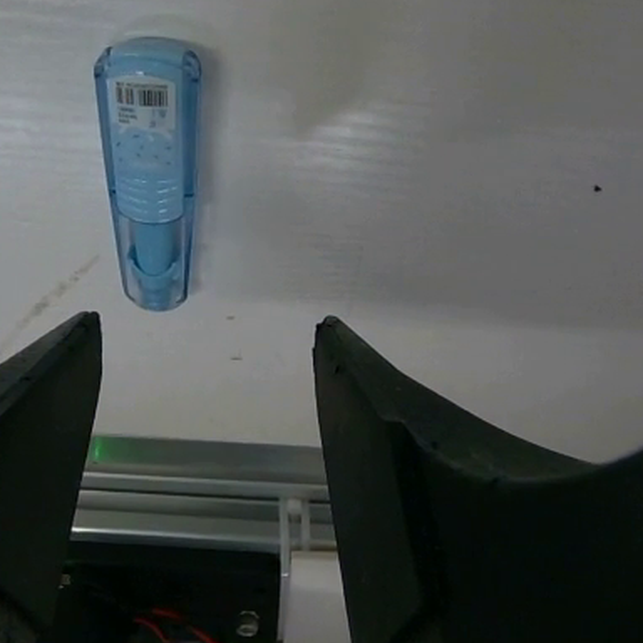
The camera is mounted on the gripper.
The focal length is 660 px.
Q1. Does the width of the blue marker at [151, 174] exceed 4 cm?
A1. no

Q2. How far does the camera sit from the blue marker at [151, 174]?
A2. 7.0 in

